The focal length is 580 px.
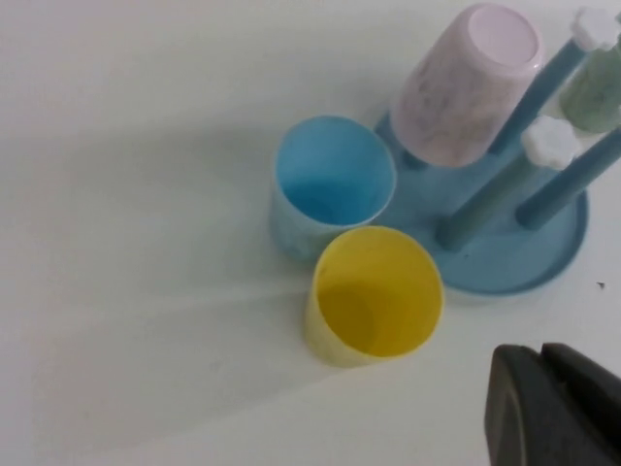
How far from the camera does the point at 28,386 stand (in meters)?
0.378

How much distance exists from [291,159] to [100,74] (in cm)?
20.6

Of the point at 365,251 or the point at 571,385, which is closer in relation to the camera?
the point at 571,385

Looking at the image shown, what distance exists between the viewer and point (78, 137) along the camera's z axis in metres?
0.459

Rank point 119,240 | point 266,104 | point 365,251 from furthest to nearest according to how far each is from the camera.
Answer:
1. point 266,104
2. point 119,240
3. point 365,251

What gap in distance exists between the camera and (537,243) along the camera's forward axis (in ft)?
1.570

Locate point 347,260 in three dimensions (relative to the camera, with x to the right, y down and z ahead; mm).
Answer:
(27, 13, 388)

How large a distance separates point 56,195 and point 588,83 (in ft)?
1.451

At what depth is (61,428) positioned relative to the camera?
372 mm

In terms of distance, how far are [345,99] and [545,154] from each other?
9.56 inches

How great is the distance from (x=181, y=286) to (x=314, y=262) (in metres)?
0.097

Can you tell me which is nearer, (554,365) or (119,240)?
(554,365)

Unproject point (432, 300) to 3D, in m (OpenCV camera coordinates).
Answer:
(0.076, 0.036, 0.357)

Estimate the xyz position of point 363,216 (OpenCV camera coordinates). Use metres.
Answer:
(0.039, -0.017, 0.399)

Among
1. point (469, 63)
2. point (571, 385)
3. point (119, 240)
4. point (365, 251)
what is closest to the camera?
point (571, 385)

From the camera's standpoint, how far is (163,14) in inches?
20.65

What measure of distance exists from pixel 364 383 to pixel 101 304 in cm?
19.1

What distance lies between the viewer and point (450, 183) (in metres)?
0.494

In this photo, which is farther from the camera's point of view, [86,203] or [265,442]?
[86,203]

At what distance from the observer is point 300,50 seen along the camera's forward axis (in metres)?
0.533

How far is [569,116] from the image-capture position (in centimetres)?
54.2

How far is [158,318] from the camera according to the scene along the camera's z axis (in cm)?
40.9

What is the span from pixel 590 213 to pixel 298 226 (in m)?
0.280
